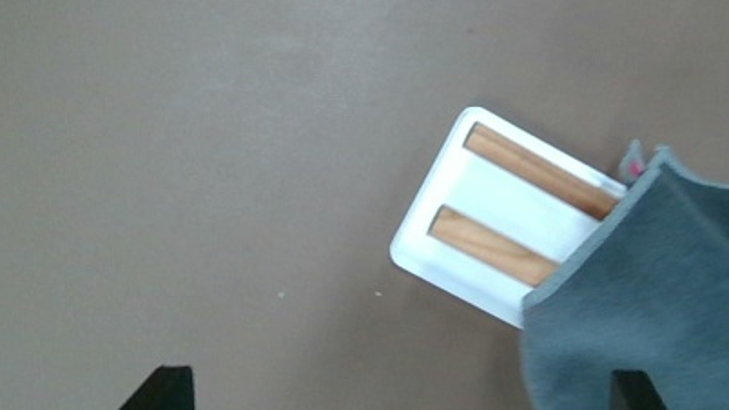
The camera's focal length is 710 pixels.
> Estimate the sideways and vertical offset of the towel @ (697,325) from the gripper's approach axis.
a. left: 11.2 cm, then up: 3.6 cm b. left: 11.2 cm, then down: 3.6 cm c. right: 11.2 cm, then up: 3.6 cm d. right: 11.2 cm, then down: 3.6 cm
d
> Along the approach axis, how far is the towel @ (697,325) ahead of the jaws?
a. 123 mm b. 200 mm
a
